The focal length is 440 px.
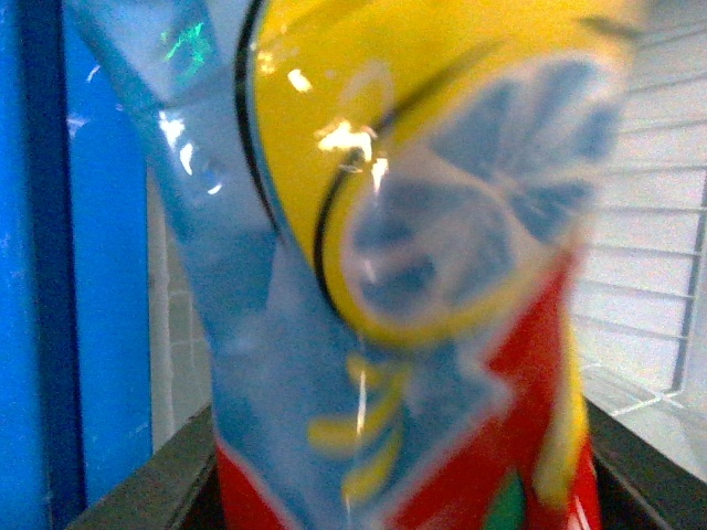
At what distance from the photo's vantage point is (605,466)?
0.073 m

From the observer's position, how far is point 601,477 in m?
0.073

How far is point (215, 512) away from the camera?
7.5 centimetres

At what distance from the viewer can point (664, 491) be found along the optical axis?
0.064 meters

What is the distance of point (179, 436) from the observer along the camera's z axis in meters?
0.072
